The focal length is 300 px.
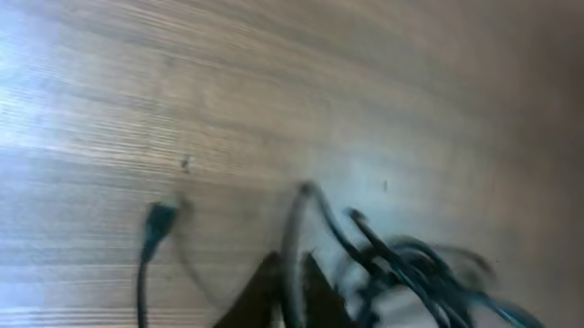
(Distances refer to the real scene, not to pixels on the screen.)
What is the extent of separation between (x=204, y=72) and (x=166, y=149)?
77 millimetres

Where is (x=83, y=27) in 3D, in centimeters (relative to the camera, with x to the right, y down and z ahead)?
(-16.2, -10.7, 22.7)

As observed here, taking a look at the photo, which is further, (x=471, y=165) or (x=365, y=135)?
(x=471, y=165)

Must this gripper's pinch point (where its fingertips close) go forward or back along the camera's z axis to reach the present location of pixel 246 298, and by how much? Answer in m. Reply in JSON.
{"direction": "back", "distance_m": 0.031}

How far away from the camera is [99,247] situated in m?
0.24

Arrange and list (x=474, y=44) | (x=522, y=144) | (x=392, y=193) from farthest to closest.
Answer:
1. (x=522, y=144)
2. (x=474, y=44)
3. (x=392, y=193)

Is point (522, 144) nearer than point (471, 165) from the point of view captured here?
No

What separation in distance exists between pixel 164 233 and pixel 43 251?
0.09m

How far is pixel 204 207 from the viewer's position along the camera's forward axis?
27.7cm

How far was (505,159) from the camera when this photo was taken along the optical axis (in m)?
0.46

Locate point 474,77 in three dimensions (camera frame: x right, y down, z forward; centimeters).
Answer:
(25.8, -12.3, 41.5)

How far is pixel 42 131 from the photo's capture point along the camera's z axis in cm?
22.2

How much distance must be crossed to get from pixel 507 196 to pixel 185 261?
0.49 metres

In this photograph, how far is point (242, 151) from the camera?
11.29 inches

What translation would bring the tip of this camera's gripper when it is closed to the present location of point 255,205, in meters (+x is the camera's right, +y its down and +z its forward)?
(-0.036, 0.007, 0.202)

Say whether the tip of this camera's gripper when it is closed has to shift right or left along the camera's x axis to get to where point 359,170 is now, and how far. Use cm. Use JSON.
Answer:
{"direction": "right", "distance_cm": 7.8}

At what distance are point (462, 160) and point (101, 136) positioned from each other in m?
0.43

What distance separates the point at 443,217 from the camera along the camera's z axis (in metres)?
0.41

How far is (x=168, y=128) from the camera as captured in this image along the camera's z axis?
25.8 centimetres

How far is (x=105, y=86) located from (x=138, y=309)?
19.4cm

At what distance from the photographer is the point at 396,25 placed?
13.78 inches

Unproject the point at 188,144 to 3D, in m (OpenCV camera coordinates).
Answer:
(-0.094, -0.018, 0.266)

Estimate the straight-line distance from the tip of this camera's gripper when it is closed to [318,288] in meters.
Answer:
0.03

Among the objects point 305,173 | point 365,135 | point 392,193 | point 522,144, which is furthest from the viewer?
point 522,144

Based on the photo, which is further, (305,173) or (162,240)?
(305,173)

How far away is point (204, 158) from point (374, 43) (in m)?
0.23

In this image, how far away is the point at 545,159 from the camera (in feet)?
1.66
